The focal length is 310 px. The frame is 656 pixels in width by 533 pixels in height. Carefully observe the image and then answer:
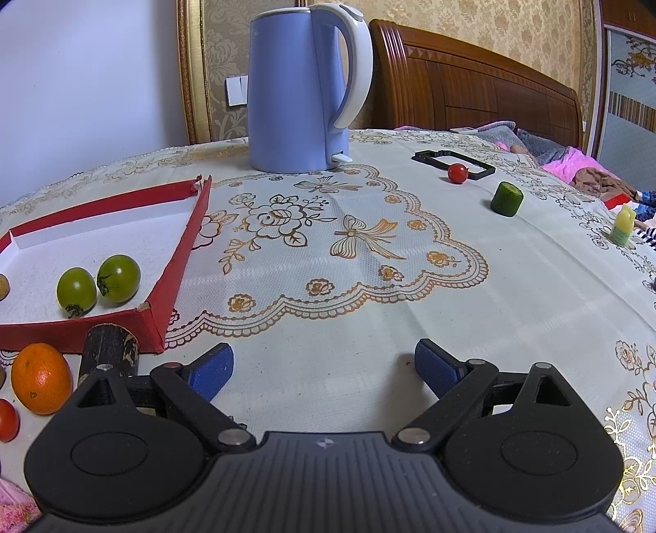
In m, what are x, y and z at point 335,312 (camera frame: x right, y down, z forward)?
(0.006, 0.023, 0.182)

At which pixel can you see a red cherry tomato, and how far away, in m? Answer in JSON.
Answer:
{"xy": [457, 173], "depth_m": 0.351}

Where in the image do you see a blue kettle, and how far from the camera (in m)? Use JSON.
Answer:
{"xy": [295, 90], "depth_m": 0.324}

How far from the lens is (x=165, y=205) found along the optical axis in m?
0.280

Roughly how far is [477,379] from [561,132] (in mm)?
2073

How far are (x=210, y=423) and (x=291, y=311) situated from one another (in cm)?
12.3

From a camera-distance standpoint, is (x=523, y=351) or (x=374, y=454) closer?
(x=374, y=454)

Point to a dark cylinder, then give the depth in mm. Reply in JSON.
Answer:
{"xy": [108, 349], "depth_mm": 119}

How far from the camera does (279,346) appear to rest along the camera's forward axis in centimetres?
16.2

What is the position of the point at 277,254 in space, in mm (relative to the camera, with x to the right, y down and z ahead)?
(-37, -15, 232)

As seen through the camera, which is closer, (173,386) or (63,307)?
(173,386)

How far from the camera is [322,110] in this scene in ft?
1.126

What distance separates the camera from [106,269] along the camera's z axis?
0.553 feet

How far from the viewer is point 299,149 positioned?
366mm

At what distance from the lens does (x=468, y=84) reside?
95.8cm

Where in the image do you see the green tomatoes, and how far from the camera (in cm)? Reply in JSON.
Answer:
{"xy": [77, 289], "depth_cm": 16.2}

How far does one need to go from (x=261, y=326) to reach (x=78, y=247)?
244 mm

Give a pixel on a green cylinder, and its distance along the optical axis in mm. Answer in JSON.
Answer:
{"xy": [507, 199], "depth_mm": 282}

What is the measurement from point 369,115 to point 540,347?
1.016m

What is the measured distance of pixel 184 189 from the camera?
0.278 m

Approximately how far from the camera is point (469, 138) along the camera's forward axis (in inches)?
24.31

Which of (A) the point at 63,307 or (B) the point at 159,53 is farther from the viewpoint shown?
(B) the point at 159,53
